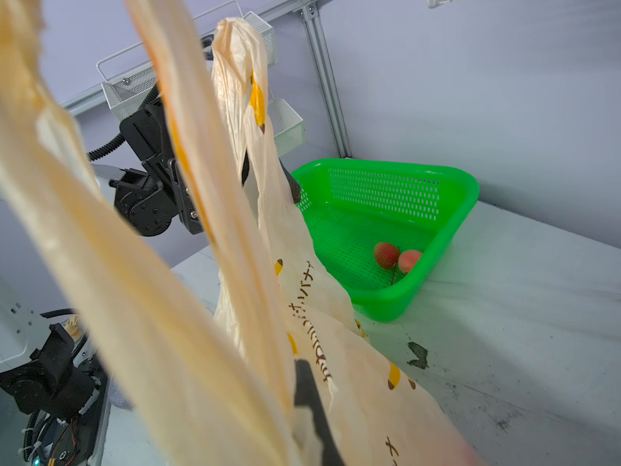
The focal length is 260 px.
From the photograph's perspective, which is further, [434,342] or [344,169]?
[344,169]

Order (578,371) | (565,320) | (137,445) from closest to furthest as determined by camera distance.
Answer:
(578,371), (565,320), (137,445)

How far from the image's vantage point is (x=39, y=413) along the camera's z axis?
17.45 inches

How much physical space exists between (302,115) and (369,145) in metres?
0.20

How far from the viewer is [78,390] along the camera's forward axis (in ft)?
1.29

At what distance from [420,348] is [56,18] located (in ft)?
2.58

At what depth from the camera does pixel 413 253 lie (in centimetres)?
39.5

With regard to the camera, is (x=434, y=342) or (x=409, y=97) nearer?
(x=434, y=342)

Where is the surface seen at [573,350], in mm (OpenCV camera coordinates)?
(267, 112, 294)

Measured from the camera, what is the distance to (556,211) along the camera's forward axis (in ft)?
1.36

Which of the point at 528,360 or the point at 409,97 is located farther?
the point at 409,97

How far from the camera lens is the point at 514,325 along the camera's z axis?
0.33 meters

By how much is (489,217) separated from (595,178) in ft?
0.40

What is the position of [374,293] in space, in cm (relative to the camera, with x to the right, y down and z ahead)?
(6.9, 6.3, 30.0)

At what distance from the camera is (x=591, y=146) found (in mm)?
344

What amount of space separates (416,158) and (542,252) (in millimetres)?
294

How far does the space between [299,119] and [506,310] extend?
1.574 feet

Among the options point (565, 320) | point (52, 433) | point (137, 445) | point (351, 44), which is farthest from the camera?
point (351, 44)

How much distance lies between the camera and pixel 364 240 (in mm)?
501

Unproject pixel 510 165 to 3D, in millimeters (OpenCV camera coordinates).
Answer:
(311, -100, 435)

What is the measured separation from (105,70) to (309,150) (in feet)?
1.68

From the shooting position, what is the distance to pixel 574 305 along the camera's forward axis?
1.063 ft

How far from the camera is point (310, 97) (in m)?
0.72
